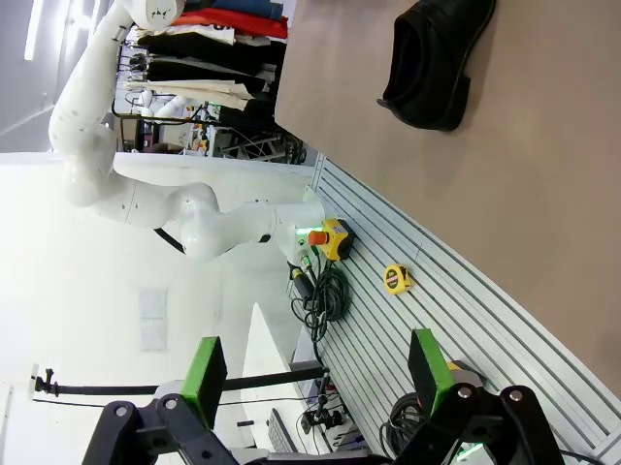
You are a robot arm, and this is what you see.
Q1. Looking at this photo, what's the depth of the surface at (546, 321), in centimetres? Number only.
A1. 28.2

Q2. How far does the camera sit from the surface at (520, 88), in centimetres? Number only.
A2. 30.2

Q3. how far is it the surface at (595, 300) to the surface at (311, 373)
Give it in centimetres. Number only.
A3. 59.4

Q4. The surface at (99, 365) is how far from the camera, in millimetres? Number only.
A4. 1932

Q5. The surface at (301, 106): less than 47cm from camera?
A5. No

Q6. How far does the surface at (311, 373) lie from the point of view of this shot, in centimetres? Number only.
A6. 72.0

